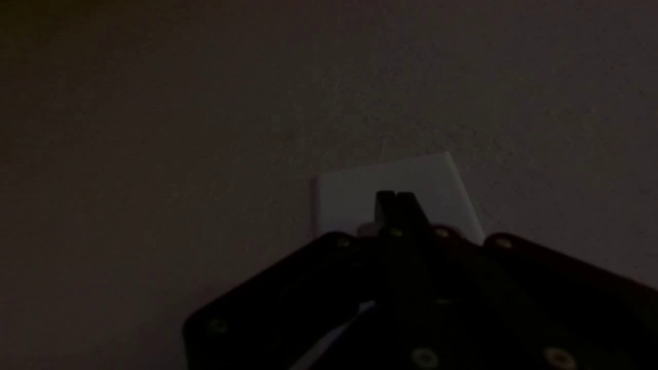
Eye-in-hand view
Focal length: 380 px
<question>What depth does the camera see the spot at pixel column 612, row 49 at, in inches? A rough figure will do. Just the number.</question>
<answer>10</answer>
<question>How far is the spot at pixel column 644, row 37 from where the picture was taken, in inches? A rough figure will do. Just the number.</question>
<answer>10</answer>
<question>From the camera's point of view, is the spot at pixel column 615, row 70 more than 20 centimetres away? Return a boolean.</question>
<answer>true</answer>
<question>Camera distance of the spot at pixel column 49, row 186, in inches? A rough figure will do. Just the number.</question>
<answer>11</answer>
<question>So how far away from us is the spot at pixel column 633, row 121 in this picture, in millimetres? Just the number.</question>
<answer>208</answer>
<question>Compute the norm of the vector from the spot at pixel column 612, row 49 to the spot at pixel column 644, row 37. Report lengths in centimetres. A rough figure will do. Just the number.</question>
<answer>2</answer>
